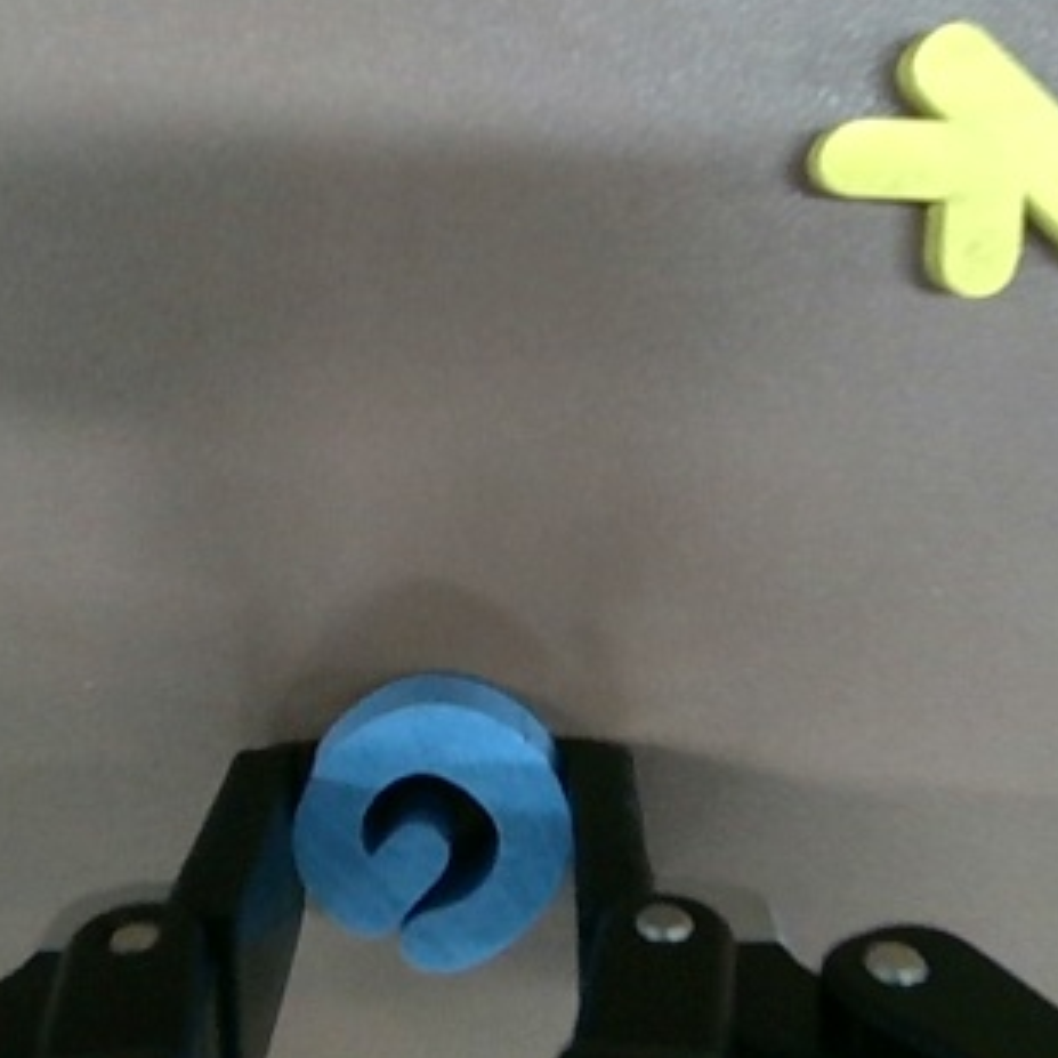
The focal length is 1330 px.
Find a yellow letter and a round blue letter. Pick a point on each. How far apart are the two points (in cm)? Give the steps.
Yellow letter: at (991, 166), depth ~ 13.6 cm
Round blue letter: at (436, 816), depth ~ 14.9 cm
Difference across the image ~ 9.2 cm
Depth difference = 14.9 - 13.6 = 1.3 cm
Total distance = sqrt(difference across the image**2 + depth difference**2) = sqrt(9.2**2 + 1.3**2) = 9.3 cm
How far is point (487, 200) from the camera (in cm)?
14.5
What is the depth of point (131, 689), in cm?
15.5
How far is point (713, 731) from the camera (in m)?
0.15
